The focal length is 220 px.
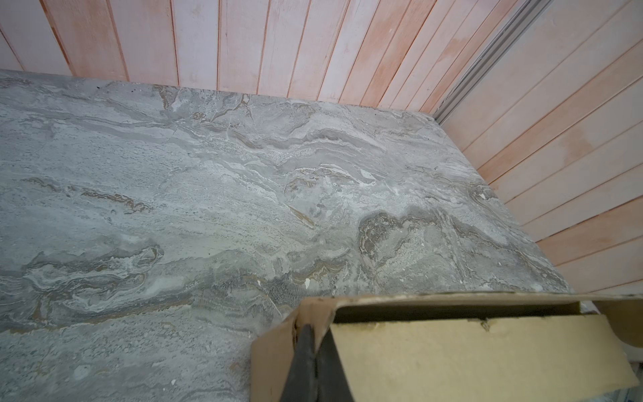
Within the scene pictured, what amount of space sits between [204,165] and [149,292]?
0.566 ft

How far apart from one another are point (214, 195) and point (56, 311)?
17.8cm

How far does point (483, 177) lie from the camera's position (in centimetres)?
69.9

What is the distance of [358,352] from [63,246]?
299 millimetres

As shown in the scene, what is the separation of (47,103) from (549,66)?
985 mm

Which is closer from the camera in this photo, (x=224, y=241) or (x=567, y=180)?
(x=224, y=241)

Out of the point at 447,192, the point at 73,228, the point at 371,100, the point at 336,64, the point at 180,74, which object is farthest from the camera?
the point at 371,100

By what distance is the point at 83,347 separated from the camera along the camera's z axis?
0.19 metres

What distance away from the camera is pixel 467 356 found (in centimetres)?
12.4

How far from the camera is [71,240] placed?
23.0cm

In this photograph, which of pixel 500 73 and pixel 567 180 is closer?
pixel 567 180

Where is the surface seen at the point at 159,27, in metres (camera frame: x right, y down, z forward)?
(-0.232, -0.250, 0.336)

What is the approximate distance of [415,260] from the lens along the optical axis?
1.265ft

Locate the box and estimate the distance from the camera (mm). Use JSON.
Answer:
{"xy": [470, 351], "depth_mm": 126}

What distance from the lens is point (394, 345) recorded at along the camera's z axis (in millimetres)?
112

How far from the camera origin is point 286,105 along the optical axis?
0.48 m

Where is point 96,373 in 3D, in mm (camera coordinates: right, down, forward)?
(-184, 131, 189)

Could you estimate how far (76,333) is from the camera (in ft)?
0.65
